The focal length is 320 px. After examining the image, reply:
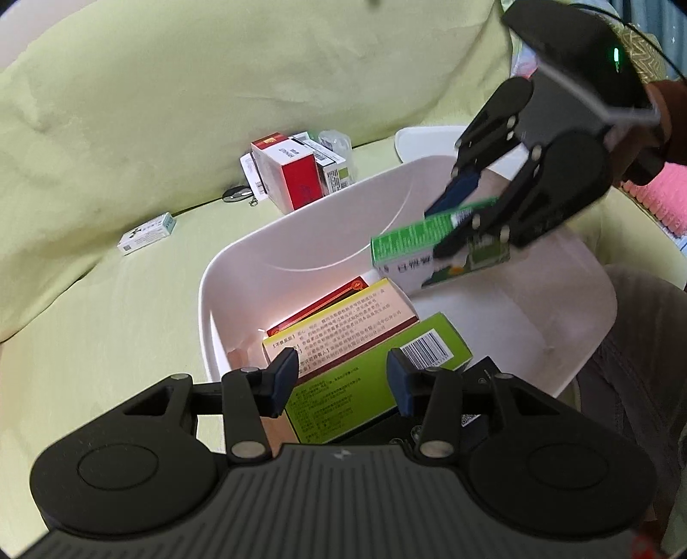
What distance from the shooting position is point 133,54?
0.301 meters

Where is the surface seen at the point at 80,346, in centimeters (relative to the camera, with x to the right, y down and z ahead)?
(-41.8, 10.1, 37.3)

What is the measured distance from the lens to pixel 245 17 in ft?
1.105

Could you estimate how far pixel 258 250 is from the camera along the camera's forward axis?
26.2 centimetres

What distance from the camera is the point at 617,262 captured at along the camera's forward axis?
0.321 m

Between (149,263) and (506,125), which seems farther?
(149,263)

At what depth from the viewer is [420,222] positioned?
0.746 ft

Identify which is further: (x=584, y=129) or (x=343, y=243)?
(x=343, y=243)

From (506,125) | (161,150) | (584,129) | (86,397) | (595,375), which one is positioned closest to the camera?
(584,129)

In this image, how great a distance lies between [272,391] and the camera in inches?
4.18

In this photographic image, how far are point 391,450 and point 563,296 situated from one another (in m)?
0.255

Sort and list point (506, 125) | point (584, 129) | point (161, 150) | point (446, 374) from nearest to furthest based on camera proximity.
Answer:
point (446, 374)
point (584, 129)
point (506, 125)
point (161, 150)

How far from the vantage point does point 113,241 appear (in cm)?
50.3

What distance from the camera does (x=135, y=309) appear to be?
40.2 cm

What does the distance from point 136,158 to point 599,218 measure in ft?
2.404

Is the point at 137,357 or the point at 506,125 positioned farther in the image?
the point at 137,357

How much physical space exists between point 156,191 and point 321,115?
12.27 inches

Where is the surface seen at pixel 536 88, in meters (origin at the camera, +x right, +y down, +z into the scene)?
(0.133, -0.135, 0.166)

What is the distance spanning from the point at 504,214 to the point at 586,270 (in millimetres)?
106

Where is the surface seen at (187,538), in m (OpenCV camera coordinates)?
(-0.025, 0.040, 0.034)

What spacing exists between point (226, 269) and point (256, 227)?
227 mm

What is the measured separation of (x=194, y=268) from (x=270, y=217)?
137mm

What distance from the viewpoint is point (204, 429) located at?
11.12 inches
